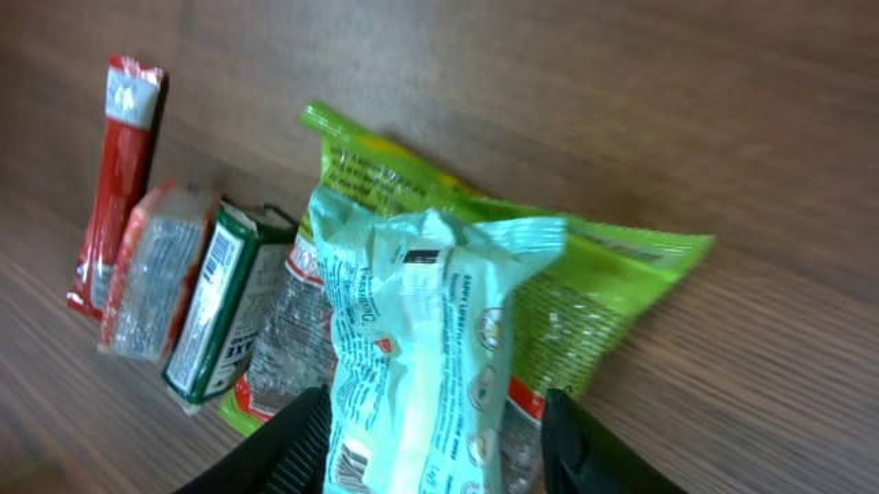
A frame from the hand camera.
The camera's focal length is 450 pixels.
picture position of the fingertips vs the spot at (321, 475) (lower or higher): Higher.
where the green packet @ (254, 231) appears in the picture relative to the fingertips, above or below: Above.
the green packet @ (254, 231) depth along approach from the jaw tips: 3.9 inches.
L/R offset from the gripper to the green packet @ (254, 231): Left 3.0 inches.
